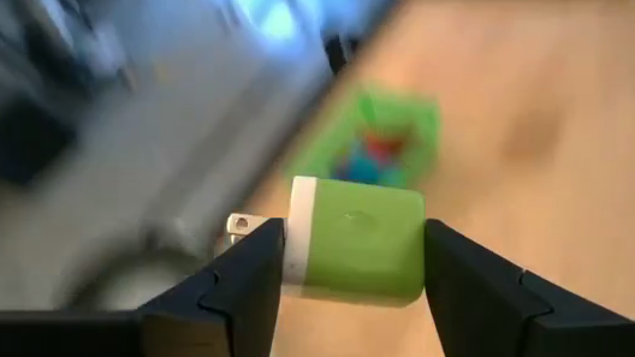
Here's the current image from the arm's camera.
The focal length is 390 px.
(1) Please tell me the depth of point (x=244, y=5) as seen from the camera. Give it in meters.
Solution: ~2.676 m
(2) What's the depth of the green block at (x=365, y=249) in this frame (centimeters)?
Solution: ~10.0 cm
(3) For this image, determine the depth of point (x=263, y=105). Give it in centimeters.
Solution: ~219.4 cm
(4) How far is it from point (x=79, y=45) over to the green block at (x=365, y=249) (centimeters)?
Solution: ~275.4 cm
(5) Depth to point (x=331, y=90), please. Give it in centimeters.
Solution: ~57.8 cm
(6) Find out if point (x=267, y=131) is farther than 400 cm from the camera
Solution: no
